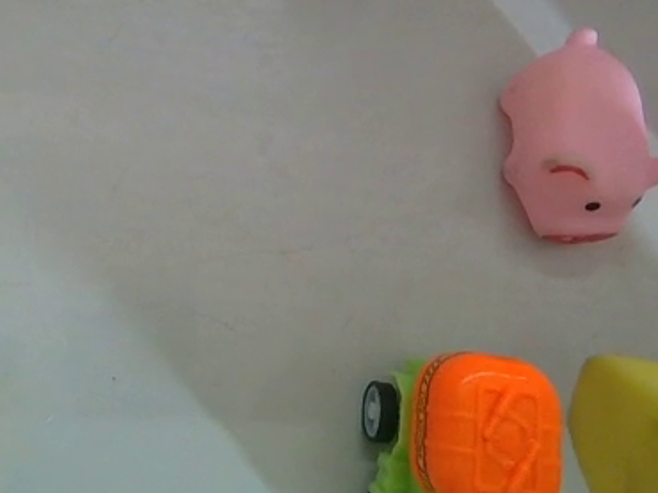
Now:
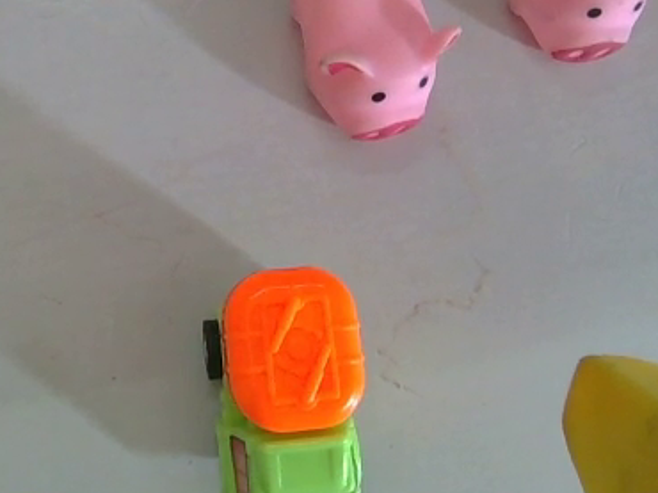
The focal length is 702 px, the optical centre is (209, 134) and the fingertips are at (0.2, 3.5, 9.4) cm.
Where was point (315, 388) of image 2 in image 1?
[518, 483]
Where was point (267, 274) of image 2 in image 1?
[485, 358]
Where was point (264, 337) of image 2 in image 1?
[477, 420]
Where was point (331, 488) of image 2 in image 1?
out of view
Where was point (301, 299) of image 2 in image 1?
[516, 391]
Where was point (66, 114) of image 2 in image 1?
[266, 144]
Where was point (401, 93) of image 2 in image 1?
[614, 207]
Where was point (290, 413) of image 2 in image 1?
out of view
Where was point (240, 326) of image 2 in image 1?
[452, 403]
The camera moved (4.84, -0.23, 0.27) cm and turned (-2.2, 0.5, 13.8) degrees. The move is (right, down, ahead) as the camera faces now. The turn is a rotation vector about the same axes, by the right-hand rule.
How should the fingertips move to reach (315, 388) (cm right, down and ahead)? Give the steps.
In image 1: (518, 483)
Lens distortion: small
With the camera's turn undone = (518, 483) rotated by (2.2, -0.5, -13.8) degrees = (575, 368)
Shift in x = 575 - 315 = 260 px
Pixels from centre = 575 - 209 = 366 px
Depth = (focal length * move right - pixels from centre * move ahead) / shift = (702 * 4.84 - 366 * 0.27) / 260 = (3397.68 - 98.82) / 260 = 3298.86 / 260 = 12.7 cm
Right of the camera = (x - centre x) * depth / focal length = (315 - 209) * 12.7 / 702 = 1.9 cm
Down from the camera = (y - centre y) * depth / focal length = (388 - 134) * 12.7 / 702 = 4.6 cm
From the fingertips = (right, down, depth) - fingertips = (1.9, 4.6, 12.7) - (0.2, 3.5, 9.4) = (1.7, 1.1, 3.3) cm
Between the fingers? no
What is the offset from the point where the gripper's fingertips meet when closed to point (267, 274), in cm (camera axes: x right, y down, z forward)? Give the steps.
In image 1: (485, 358)
Lens distortion: small
With the camera's turn undone = (485, 358) rotated by (2.2, -0.5, -13.8) degrees = (517, 258)
Shift in x = 517 - 267 = 250 px
Pixels from centre = 517 - 209 = 308 px
Depth = (focal length * move right - pixels from centre * move ahead) / shift = (702 * 4.84 - 308 * 0.27) / 250 = (3397.68 - 83.16) / 250 = 3314.52 / 250 = 13.3 cm
Right of the camera = (x - centre x) * depth / focal length = (267 - 209) * 13.3 / 702 = 1.1 cm
Down from the camera = (y - centre y) * depth / focal length = (274 - 134) * 13.3 / 702 = 2.7 cm
From the fingertips = (right, down, depth) - fingertips = (1.1, 2.7, 13.3) - (0.2, 3.5, 9.4) = (0.9, -0.8, 3.9) cm
Between the fingers? no
